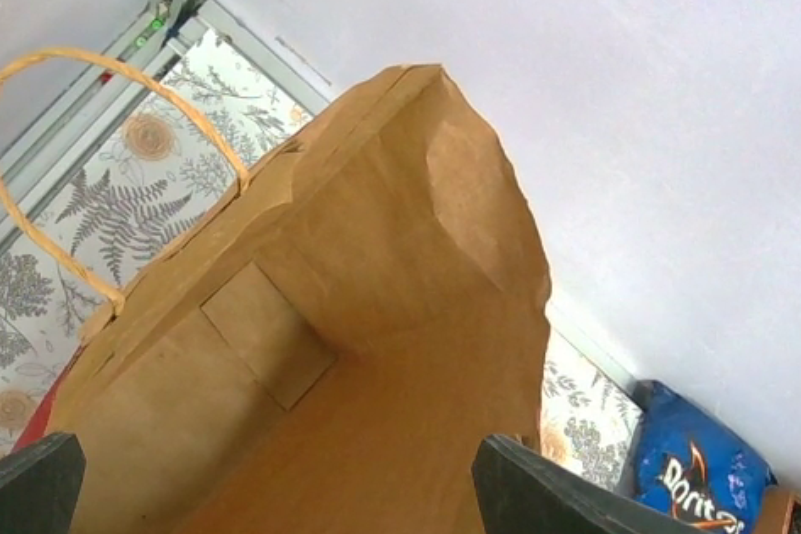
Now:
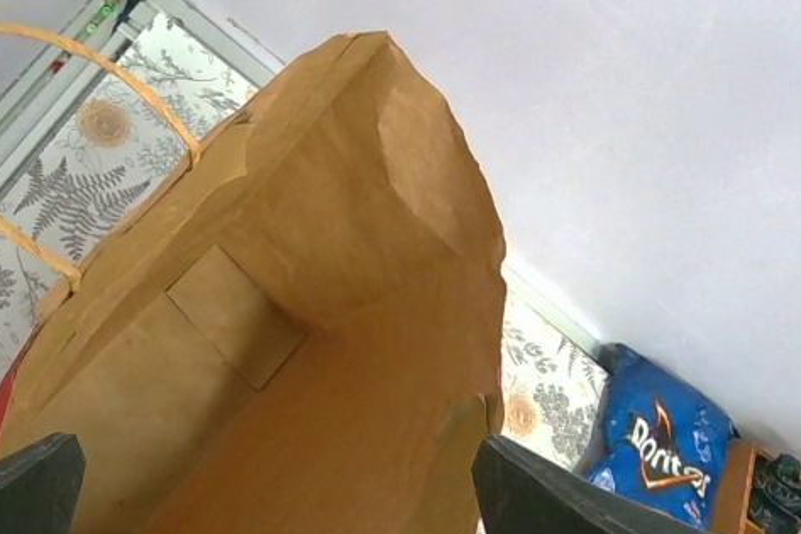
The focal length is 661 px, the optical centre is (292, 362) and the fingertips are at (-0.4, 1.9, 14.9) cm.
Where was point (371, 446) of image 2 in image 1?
[400, 477]
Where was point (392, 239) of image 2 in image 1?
[432, 270]
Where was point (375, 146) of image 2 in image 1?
[421, 176]
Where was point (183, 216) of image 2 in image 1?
[227, 240]
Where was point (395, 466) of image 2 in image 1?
[425, 499]
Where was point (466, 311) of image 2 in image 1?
[506, 347]
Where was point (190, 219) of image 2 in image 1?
[233, 243]
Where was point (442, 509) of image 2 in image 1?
out of view
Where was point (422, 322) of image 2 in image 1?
[459, 355]
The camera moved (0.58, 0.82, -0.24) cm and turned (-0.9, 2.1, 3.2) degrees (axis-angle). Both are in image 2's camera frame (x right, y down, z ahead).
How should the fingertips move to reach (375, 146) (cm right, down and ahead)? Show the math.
Same point in image 1: (421, 176)
Lens distortion: small
Without the rotation = (421, 176) rotated by (0.9, -2.1, -3.2) degrees = (386, 160)
Shift in y = 160 − 146 = 14 px
Pixels from centre = 160 − 362 = -202 px
Depth = (focal length × move down − pixels from centre × move ahead) ÷ shift = (661 × 0.82 − (-202) × (-0.24)) ÷ 14 = (542.02 − 48.48) ÷ 14 = 493.54 ÷ 14 = 35.3 cm
Right of the camera = (x − centre x) × depth ÷ focal length = (375 − 292) × 35.3 ÷ 661 = 4.4 cm
Down from the camera = (y − centre y) × depth ÷ focal length = (146 − 362) × 35.3 ÷ 661 = -11.5 cm
From the fingertips = (right, down, depth) − fingertips = (4.4, -11.5, 35.3) − (-0.4, 1.9, 14.9) = (4.8, -13.4, 20.4) cm
If I closed now, would that point be between the fingertips? no
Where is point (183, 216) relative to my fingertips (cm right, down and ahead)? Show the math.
Same point in image 1: (227, 240)
Lens distortion: small
Without the rotation = (227, 240) rotated by (0.9, -2.1, -3.2) degrees = (195, 233)
Shift in y = 233 − 216 = 17 px
Pixels from centre = 233 − 362 = -129 px
Depth = (focal length × move down − pixels from centre × move ahead) ÷ shift = (661 × 0.82 − (-129) × (-0.24)) ÷ 17 = (542.02 − 30.96) ÷ 17 = 511.06 ÷ 17 = 30.1 cm
Right of the camera = (x − centre x) × depth ÷ focal length = (183 − 292) × 30.1 ÷ 661 = -5.0 cm
Down from the camera = (y − centre y) × depth ÷ focal length = (216 − 362) × 30.1 ÷ 661 = -6.6 cm
From the fingertips = (right, down, depth) − fingertips = (-5.0, -6.6, 30.1) − (-0.4, 1.9, 14.9) = (-4.6, -8.5, 15.2) cm
If I closed now, would that point be between the fingertips? no
